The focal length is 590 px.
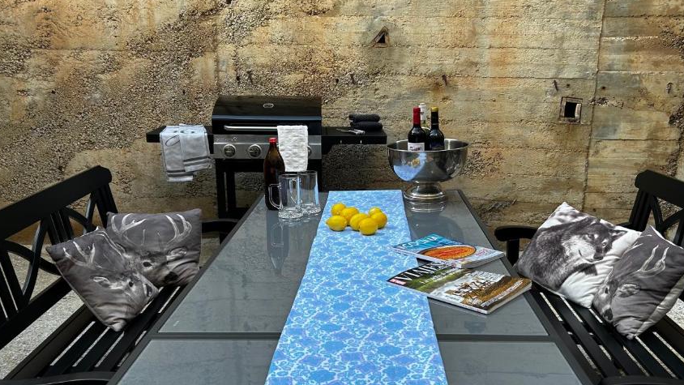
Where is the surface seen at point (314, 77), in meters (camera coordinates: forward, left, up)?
(4.20, 0.20, 0.81)

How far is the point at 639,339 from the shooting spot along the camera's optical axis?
1.95 m

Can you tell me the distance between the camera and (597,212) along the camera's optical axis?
4377 millimetres

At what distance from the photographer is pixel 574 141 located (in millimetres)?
4270

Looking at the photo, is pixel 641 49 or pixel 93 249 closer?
pixel 93 249

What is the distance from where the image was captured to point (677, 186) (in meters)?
2.25

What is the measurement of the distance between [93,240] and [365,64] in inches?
102

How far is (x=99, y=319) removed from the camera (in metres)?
2.01

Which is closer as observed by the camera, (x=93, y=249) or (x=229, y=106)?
(x=93, y=249)

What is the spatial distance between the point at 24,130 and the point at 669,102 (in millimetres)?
4571

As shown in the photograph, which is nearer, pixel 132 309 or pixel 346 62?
pixel 132 309

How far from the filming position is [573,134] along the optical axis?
426cm

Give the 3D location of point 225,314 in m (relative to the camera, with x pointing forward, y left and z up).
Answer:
(1.52, 0.30, -0.32)

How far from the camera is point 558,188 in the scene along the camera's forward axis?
14.3ft

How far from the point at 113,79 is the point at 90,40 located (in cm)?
30

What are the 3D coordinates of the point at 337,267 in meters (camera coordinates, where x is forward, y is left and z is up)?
(1.80, 0.01, -0.23)

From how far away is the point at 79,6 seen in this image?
407cm

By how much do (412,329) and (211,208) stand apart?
3.27 metres

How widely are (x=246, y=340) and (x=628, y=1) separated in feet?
12.5

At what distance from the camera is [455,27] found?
411 cm

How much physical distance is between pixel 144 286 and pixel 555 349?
1449 millimetres
